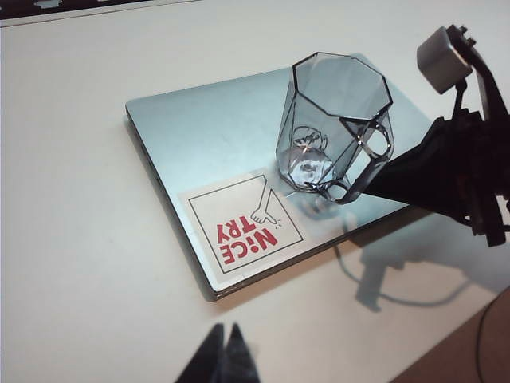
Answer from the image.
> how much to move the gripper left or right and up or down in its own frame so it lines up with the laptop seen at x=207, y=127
Left by 5.0 cm, down by 4.3 cm.
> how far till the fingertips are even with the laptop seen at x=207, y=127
29.5 cm.
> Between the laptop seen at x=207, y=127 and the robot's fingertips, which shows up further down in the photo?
The robot's fingertips.
